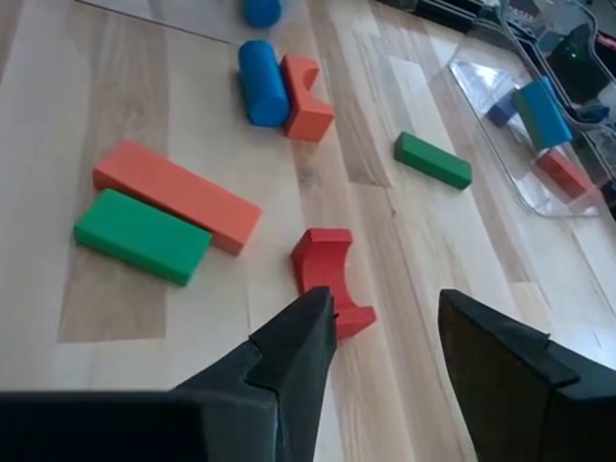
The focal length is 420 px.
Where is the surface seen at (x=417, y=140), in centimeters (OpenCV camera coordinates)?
(9.7, -8.0, 35.9)

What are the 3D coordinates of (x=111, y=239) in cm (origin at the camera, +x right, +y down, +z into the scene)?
(-9.8, 0.4, 21.7)

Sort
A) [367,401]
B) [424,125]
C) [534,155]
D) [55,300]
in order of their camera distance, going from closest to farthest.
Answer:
1. [55,300]
2. [367,401]
3. [424,125]
4. [534,155]

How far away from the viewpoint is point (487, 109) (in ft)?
1.526

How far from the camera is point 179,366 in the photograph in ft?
0.692

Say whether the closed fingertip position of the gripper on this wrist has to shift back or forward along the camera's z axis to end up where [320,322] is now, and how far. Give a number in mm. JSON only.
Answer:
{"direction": "back", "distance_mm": 20}

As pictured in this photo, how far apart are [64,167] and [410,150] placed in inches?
9.75

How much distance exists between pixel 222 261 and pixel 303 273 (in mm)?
48

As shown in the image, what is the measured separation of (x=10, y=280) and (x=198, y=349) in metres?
0.091

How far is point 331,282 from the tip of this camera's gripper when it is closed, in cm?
15.0

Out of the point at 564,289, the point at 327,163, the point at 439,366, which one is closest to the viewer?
the point at 439,366

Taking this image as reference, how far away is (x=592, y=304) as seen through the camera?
0.359m

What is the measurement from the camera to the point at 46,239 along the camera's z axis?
8.67 inches

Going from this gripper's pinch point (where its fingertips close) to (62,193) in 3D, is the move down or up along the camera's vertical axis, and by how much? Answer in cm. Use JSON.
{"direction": "up", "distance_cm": 3.9}

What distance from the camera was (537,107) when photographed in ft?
1.398

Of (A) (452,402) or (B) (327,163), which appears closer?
(A) (452,402)

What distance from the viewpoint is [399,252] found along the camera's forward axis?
304mm

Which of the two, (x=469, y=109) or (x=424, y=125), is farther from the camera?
(x=469, y=109)

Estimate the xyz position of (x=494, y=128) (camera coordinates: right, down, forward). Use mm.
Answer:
(211, -116, 452)

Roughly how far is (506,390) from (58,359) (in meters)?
0.196

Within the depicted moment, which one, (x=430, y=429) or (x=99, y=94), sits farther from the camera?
(x=99, y=94)

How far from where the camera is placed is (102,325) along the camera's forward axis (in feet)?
0.684

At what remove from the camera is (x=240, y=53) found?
0.324 m

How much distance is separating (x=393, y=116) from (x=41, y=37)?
10.77 inches

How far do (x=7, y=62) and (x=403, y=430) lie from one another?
319 millimetres

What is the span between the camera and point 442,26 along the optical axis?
537mm

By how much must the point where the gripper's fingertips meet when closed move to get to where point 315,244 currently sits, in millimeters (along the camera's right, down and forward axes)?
(-16, -11, 138)
